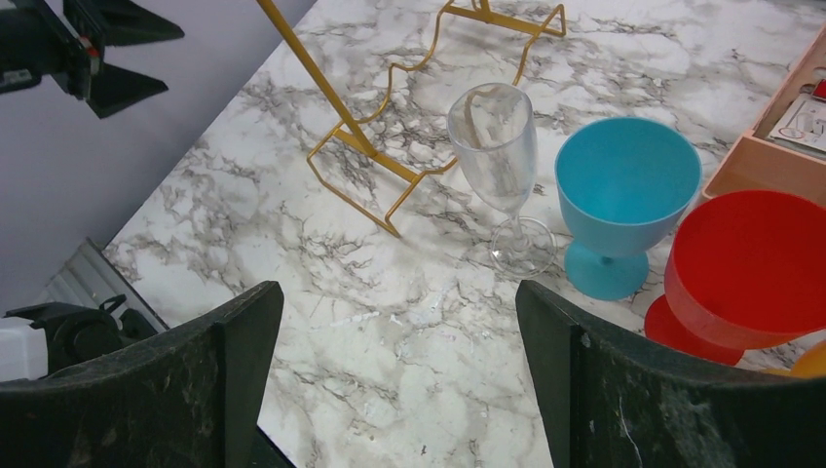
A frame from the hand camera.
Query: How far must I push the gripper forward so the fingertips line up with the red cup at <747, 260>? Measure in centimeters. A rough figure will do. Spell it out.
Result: eight centimetres
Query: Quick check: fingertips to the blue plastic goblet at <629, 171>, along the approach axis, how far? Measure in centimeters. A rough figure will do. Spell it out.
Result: fifteen centimetres
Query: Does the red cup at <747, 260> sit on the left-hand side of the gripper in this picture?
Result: no
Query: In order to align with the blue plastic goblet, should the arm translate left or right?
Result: right
